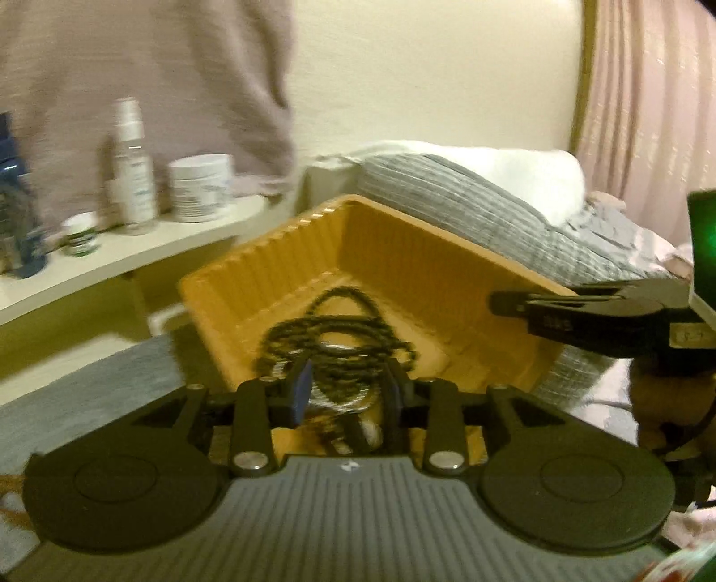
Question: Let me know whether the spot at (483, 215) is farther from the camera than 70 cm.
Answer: No.

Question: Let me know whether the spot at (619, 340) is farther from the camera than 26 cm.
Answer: No.

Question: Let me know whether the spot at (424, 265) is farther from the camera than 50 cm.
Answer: No.

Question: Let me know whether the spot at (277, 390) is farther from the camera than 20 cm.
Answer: No.

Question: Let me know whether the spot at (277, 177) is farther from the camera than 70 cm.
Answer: No.

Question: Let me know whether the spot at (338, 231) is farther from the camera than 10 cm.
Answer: Yes.

